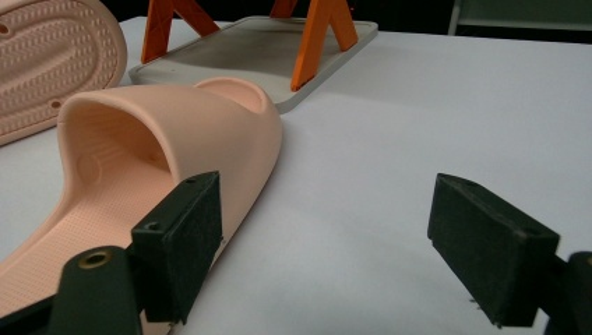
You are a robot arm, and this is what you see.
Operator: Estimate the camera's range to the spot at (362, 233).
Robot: It's 17.1 cm away.
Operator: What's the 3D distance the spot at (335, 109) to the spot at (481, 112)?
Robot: About 12.1 cm.
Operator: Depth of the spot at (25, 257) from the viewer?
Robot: The depth is 14.7 cm.
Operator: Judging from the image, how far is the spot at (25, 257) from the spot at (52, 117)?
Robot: Best guess: 21.4 cm.
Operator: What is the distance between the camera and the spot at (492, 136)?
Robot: The spot at (492, 136) sits about 22.6 cm away.
